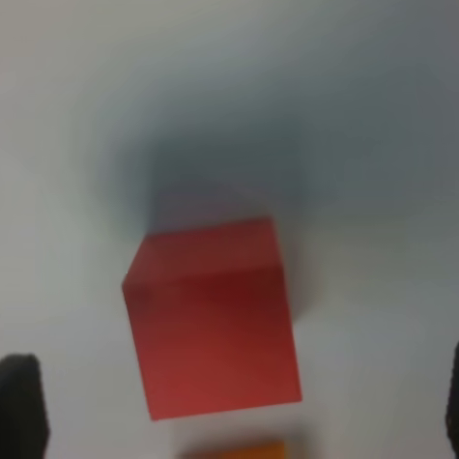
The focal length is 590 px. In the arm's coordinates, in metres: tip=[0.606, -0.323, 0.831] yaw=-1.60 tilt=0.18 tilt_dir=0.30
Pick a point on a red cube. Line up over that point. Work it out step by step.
Red cube: pixel (212, 319)
Going straight down, the gripper lands at: (234, 318)
Offset right in the image ~ -0.006 m
Offset up in the image ~ -0.001 m
Image right, in the arm's axes = (cos(yaw), sin(yaw)) = (cos(-1.60), sin(-1.60)) = (-0.029, -1.000)
Image up, in the arm's axes = (-sin(yaw), cos(yaw)) = (1.000, -0.029)
Move = offset right * image right + offset up * image up = -0.006 * (-0.029, -1.000) + (-0.001) * (1.000, -0.029) = (-0.001, 0.006) m
Goal = tip + move = (0.606, -0.323) + (-0.001, 0.006) = (0.605, -0.317) m
Distance to move = sqrt((-0.001)**2 + 0.006**2) = 0.006 m
Already lined up (within 0.02 m)? 0.006 < 0.02, so yes
